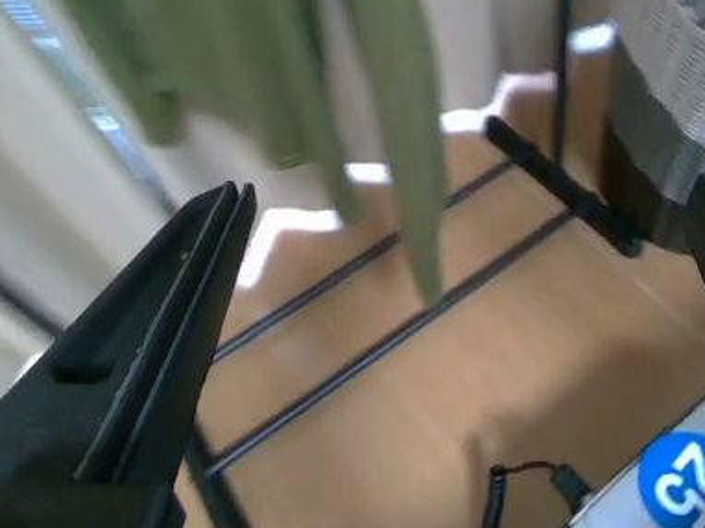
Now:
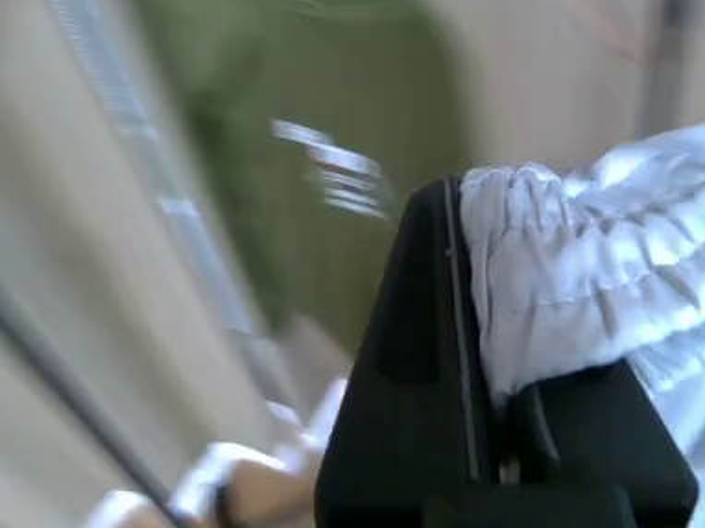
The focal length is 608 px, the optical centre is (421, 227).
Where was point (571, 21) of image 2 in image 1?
out of view
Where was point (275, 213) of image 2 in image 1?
out of view
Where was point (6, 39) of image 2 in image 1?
out of view
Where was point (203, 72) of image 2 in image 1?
out of view
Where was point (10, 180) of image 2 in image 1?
out of view
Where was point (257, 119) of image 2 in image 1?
out of view
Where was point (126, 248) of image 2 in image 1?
out of view
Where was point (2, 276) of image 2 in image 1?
out of view
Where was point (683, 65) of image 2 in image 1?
out of view
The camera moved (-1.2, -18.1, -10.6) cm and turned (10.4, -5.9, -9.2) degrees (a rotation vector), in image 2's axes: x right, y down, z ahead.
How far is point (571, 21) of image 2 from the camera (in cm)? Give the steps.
In image 1: out of view, so can't triangulate
Depth: about 87.5 cm
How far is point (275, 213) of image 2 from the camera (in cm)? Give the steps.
In image 1: out of view, so can't triangulate
Depth: about 67.9 cm
